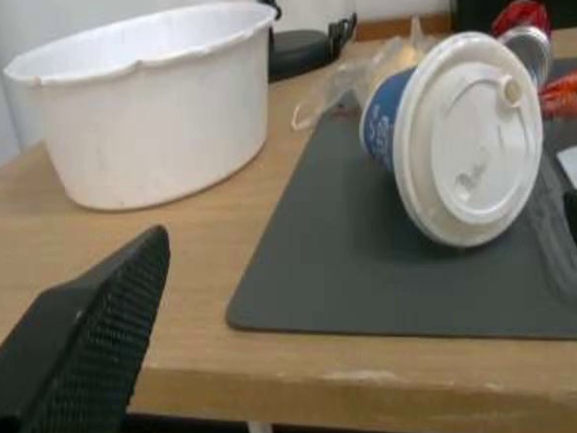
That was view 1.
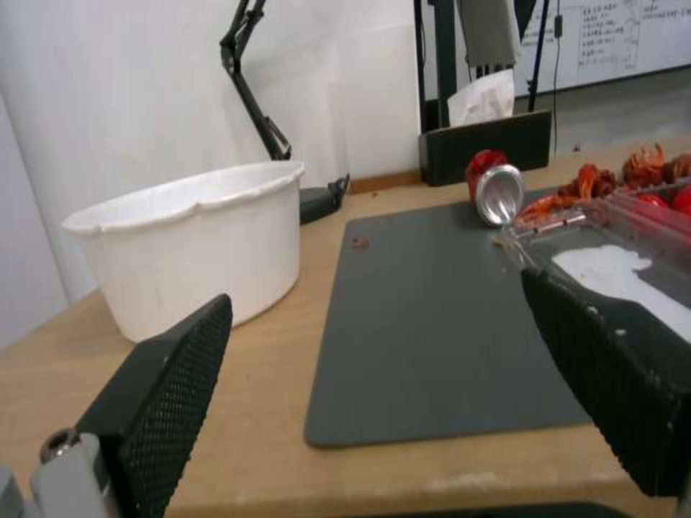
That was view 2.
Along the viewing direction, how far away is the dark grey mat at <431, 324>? 26.6 cm
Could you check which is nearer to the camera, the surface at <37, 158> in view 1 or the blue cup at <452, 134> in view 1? the blue cup at <452, 134> in view 1
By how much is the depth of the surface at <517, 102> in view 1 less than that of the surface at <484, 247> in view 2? 12.6 cm
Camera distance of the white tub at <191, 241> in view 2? 27.7 cm
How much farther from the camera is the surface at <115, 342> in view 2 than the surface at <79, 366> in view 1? 25.9 cm
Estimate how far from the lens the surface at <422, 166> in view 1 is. 24.7 cm
